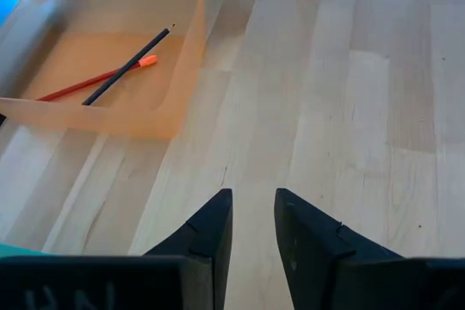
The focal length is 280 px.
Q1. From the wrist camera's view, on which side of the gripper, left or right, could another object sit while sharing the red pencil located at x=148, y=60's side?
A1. Left.

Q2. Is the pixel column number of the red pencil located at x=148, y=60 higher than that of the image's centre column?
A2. No.

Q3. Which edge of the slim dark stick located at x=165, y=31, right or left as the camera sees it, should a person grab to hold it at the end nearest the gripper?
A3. Right.

